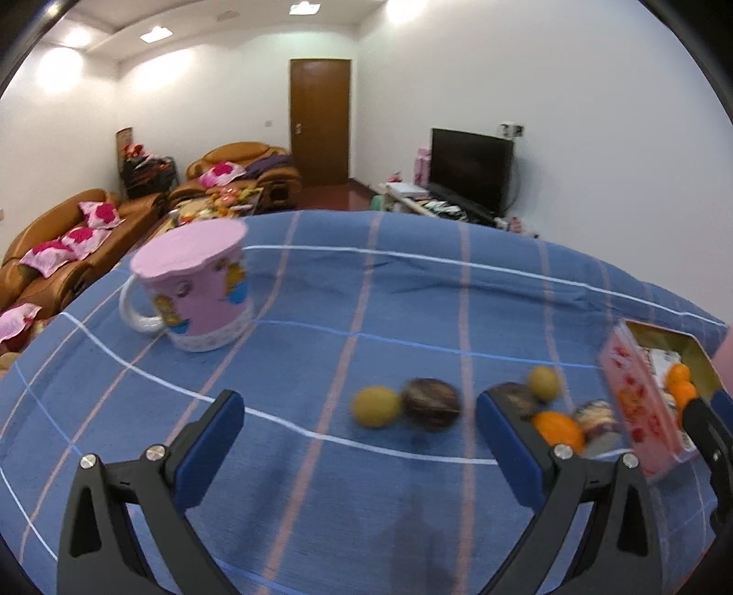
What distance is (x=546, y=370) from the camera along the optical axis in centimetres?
16.7

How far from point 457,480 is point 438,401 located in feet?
0.16

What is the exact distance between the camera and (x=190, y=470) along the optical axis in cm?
6.0

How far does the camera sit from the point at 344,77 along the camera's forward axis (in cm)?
303.0

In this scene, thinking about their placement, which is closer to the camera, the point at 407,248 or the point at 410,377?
the point at 410,377

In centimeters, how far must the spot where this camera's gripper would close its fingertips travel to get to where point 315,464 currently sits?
5.4

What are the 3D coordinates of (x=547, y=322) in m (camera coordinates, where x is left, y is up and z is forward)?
(-0.182, -0.009, 0.226)

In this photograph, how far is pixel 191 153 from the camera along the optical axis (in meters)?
2.97

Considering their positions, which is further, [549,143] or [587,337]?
[549,143]

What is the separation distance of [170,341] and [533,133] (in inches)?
66.96

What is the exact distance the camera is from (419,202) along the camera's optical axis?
176.2cm

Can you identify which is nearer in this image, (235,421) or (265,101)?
(235,421)

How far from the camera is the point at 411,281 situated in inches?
10.01

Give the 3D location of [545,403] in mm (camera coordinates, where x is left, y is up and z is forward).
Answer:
(-140, -68, 168)

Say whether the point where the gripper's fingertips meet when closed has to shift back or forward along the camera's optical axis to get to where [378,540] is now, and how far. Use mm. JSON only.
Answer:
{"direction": "back", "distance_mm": 27}

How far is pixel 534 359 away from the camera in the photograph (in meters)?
0.20

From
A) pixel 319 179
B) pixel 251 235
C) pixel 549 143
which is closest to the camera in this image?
pixel 251 235

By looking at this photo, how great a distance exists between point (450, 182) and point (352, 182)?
9.296 feet

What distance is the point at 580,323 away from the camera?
0.22 m

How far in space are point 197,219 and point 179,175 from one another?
2638 millimetres

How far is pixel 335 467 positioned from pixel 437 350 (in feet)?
0.39

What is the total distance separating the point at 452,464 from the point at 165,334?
0.26m

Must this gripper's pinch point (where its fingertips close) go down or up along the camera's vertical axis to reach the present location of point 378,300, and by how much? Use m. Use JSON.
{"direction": "up", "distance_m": 0.046}

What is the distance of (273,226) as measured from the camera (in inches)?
11.79

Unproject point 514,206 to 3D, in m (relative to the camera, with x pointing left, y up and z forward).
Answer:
(-0.898, 0.614, 1.349)

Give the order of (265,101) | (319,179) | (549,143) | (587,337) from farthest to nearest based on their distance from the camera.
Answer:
1. (319,179)
2. (265,101)
3. (549,143)
4. (587,337)

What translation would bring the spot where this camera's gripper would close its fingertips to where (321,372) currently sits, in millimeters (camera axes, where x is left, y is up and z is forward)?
(25, -7, 62)
